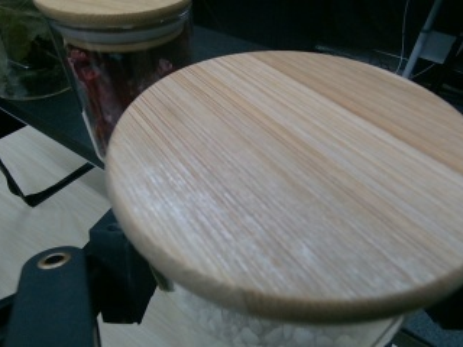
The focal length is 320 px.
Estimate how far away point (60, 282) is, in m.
0.067
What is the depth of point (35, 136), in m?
0.526
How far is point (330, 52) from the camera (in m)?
2.246
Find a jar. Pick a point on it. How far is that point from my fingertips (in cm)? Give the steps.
Where the fingertips would meet: at (270, 191), depth ≈ 11.2 cm
Jar: at (123, 39), depth ≈ 12.7 cm
Forward = object depth - fingertip depth = 12.7 - 11.2 = 1.5 cm
Right of the fingertips ≈ -5.8 cm
Down from the fingertips ≈ -6.1 cm
Distance = √(forward² + right² + down²) = √(1.5² + (-5.8)² + (-6.1)²) = 8.5 cm
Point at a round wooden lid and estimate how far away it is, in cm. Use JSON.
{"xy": [306, 187], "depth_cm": 6.4}
